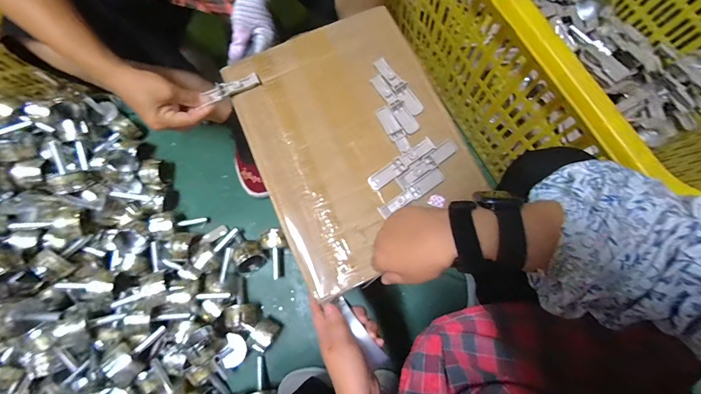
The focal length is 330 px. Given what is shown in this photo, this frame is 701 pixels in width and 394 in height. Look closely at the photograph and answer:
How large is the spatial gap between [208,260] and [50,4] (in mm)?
463

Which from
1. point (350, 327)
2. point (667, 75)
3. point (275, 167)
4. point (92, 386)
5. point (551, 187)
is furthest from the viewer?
point (667, 75)

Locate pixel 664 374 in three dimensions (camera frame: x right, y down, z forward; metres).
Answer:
(0.314, 0.177, 0.325)

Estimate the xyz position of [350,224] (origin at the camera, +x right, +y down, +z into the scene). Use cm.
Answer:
(0.0, 3.7, 43.2)

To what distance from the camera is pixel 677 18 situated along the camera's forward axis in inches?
28.27

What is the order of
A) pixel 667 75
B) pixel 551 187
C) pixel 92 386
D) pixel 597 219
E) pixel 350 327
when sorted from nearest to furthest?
pixel 597 219
pixel 551 187
pixel 350 327
pixel 92 386
pixel 667 75

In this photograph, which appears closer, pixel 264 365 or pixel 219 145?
pixel 264 365

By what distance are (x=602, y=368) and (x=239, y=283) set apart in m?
0.63

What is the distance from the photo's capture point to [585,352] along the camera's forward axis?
0.35 m

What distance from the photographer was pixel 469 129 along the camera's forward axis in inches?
30.54

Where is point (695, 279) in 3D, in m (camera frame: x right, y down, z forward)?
(0.255, 0.061, 0.240)

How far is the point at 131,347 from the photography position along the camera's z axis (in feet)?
2.09

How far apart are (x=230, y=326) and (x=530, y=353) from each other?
52.3 centimetres

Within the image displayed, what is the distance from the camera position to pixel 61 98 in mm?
691

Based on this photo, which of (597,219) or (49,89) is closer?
(597,219)

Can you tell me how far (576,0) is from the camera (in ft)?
2.55

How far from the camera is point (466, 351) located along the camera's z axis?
1.430ft

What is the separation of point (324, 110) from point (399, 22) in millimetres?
450

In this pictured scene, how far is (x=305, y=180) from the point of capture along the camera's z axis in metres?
0.45

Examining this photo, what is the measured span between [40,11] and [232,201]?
455mm

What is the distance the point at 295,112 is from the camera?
1.556 feet

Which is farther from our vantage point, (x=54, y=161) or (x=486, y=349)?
(x=54, y=161)

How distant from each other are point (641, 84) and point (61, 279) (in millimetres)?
1339
